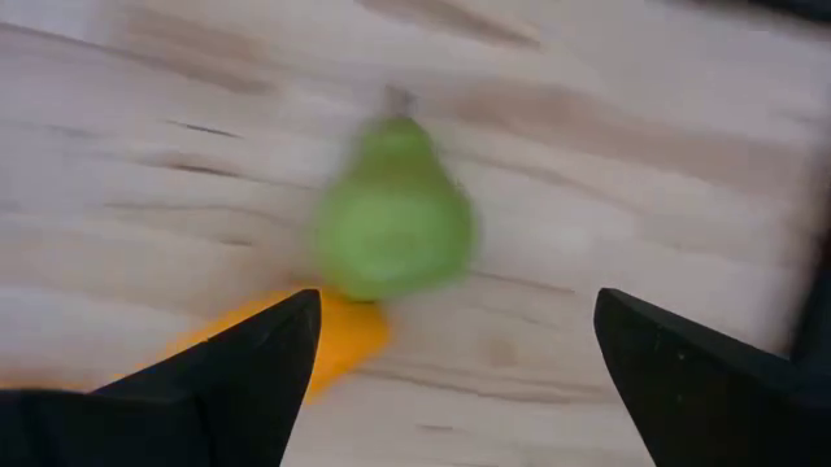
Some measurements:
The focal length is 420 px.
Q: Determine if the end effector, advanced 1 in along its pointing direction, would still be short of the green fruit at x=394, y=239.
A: yes
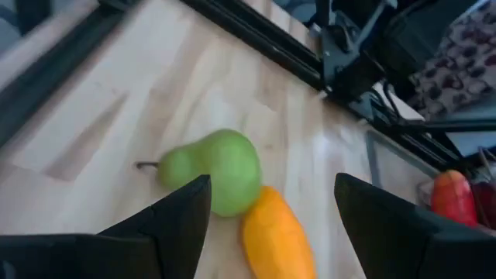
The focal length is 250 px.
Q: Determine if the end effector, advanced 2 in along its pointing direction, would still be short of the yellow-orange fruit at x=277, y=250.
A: yes
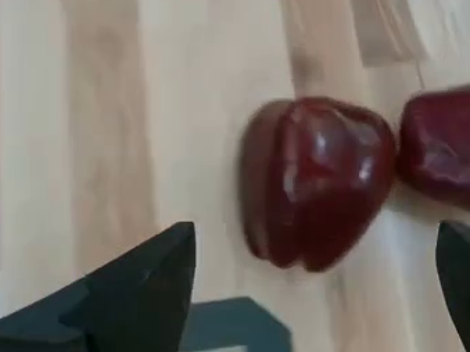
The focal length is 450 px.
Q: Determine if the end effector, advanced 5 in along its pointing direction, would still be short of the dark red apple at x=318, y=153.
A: no
